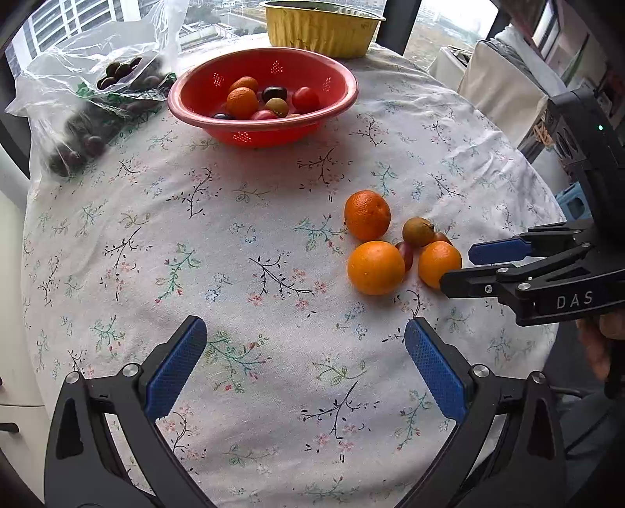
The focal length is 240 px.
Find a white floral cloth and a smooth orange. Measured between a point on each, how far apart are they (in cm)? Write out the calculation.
White floral cloth: at (304, 403), depth ≈ 13.8 cm
Smooth orange: at (376, 269), depth ≈ 14.9 cm
Offset across the image ≈ 10.1 cm
Depth offset = 14.9 − 13.8 = 1.1 cm
Distance = √(offset across the image² + depth offset²) = √(10.1² + 1.1²) = 10.2 cm
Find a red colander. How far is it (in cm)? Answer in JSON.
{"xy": [198, 96], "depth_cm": 21.5}
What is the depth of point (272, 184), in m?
0.21
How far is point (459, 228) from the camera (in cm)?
20.5
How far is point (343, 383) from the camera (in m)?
0.14
